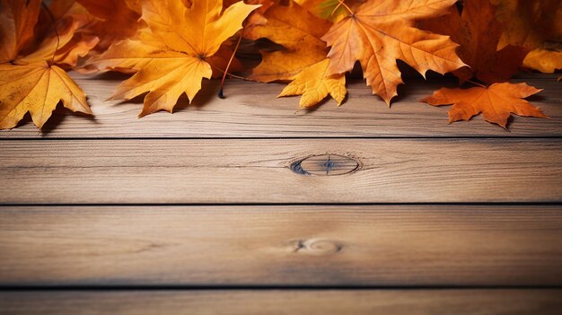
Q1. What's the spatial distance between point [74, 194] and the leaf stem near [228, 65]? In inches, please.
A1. 5.2 inches

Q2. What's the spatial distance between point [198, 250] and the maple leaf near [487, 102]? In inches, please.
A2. 8.2 inches

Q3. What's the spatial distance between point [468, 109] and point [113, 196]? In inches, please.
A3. 8.6 inches

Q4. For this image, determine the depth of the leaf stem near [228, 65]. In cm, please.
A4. 52.5 centimeters

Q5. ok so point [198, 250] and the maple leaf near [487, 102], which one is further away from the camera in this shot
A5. The maple leaf near [487, 102]

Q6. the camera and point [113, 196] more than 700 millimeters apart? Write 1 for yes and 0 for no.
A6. 0

